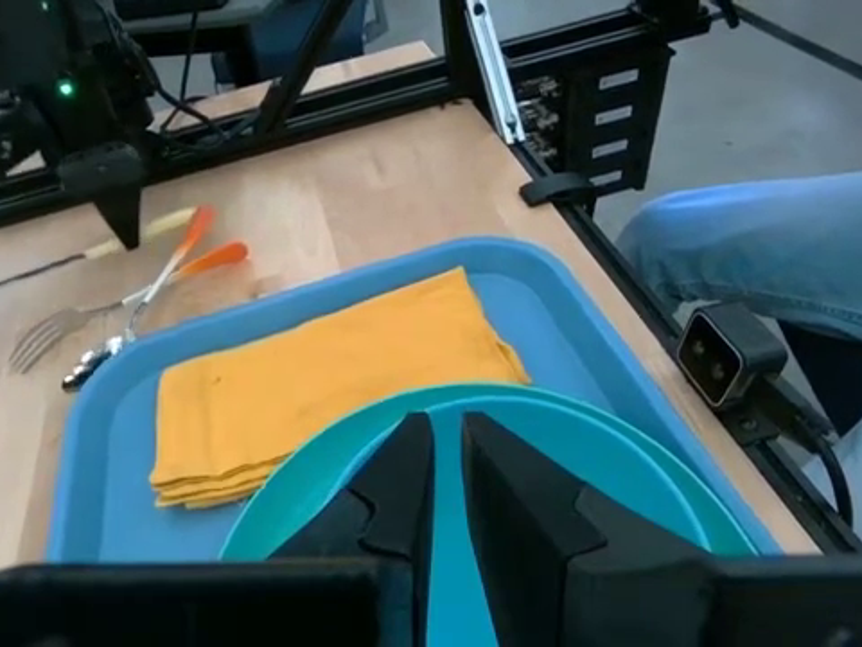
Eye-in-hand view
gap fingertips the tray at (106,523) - 31.0 cm
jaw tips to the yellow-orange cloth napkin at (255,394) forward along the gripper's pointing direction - 25.2 cm
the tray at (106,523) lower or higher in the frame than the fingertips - Lower
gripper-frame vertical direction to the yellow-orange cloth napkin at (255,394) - Down
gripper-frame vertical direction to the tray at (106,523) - Down
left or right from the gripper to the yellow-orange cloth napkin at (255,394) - Left
